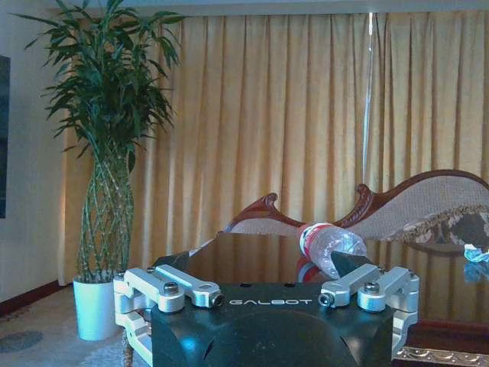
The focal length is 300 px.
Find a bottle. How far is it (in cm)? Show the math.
Location: (322, 238)
Endpoints: (314, 262), (344, 229)
Apparent span = √((344 - 314)² + (262 - 229)²) = 45 px
Physical span ≈ 6.4 cm
Distance = focal length × physical span / apparent span = 300 × 6.4 / 45 = 42.7 cm
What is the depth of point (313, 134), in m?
2.389
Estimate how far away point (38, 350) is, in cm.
163.8
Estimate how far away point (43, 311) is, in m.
2.094
